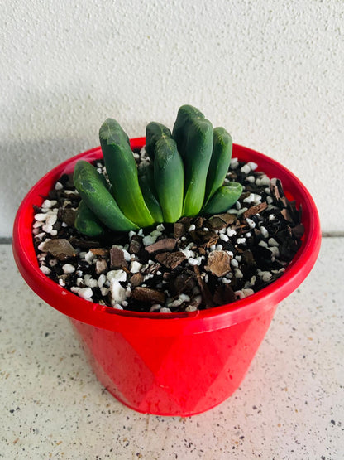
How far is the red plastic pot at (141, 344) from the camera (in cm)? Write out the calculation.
Edges: (13, 253), (319, 253)
Real size ≈ 14.1 cm
Size in pixels = 319 - 13 = 306 px
Focal length ≈ 410 px
Depth = focal length × real size / size in pixels = 410 × 14.1 / 306 = 18.9 cm
